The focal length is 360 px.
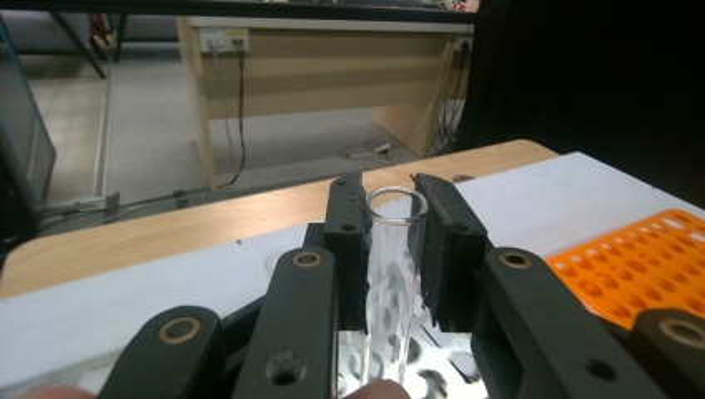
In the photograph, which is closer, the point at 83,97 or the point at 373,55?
the point at 373,55

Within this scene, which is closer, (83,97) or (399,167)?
(399,167)

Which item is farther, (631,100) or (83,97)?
(83,97)

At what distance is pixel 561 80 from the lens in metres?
1.275

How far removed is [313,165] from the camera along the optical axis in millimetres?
1884

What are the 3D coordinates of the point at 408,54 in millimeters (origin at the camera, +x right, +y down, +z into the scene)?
(265, -691, 1708)

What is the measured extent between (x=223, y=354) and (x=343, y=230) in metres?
0.034

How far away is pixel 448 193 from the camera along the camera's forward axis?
0.096 m

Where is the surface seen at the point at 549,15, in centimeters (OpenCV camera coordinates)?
(69.2, -64.5, 125.4)

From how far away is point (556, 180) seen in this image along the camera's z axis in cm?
53.6

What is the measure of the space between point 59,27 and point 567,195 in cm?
331.5

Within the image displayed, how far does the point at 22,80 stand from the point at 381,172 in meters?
1.536

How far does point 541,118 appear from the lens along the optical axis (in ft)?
4.508

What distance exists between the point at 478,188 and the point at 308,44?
1.209m

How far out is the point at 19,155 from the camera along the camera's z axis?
117.0cm

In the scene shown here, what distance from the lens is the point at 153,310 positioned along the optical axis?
28.5cm

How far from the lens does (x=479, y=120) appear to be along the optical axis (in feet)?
4.916
